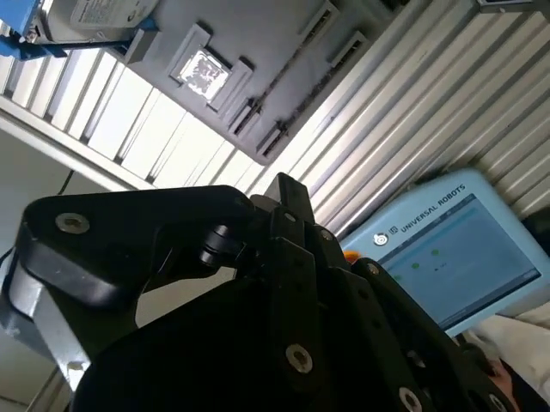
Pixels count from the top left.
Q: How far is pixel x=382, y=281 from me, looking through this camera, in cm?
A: 10.9 centimetres
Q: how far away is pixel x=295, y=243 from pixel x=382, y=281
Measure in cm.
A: 3.1 centimetres
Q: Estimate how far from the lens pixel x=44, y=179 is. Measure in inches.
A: 15.4 inches
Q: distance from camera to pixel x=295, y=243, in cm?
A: 10.4 centimetres
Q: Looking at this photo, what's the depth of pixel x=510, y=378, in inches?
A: 33.6 inches
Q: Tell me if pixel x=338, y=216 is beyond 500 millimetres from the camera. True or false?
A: false
